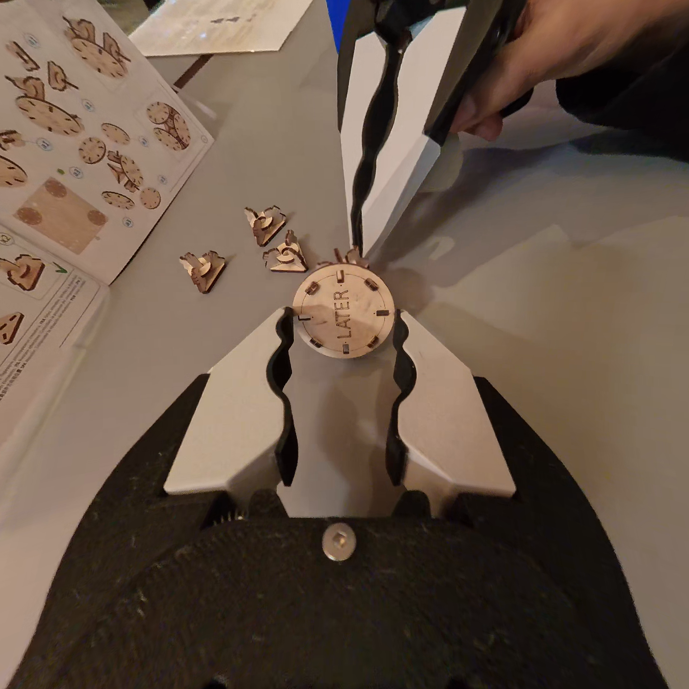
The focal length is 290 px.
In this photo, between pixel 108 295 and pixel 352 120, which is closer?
pixel 352 120

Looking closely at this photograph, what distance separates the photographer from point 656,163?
0.196 metres

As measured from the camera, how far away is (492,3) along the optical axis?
0.329 feet

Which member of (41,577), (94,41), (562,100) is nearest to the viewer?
(41,577)

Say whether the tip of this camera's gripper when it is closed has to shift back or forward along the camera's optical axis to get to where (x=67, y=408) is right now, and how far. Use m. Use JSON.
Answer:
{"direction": "forward", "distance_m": 0.041}

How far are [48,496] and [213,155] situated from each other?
301mm

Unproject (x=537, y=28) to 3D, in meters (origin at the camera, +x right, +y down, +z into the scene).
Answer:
(0.083, -0.136, 0.124)

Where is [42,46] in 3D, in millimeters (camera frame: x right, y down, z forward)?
(-202, -199, 193)

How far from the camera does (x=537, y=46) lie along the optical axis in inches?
4.91

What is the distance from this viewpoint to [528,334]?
0.164 m

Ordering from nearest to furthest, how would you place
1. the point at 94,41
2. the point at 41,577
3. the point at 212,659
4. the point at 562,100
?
the point at 212,659, the point at 41,577, the point at 562,100, the point at 94,41

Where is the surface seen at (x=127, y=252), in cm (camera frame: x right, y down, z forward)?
(-17.9, -7.6, 23.8)

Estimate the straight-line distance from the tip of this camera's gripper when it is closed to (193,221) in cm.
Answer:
18.7

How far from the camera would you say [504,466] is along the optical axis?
67 millimetres

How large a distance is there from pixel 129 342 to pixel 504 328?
25.1 cm

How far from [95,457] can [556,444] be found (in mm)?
257

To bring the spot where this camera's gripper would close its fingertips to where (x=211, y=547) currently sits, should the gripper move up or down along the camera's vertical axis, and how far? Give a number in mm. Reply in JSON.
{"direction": "down", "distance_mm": 49}

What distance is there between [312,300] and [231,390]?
0.237 ft

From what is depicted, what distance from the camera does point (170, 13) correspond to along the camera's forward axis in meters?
0.445

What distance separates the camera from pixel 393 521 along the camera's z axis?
0.174 feet

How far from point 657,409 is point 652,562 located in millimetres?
66

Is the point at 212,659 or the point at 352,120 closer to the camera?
the point at 212,659

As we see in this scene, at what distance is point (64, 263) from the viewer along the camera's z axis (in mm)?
208

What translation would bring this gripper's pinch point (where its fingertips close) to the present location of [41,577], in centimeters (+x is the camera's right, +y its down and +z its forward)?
(-16.1, 13.8, 0.1)

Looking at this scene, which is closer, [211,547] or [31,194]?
[211,547]

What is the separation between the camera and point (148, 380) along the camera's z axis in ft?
0.631

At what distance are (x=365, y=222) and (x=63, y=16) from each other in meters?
0.266
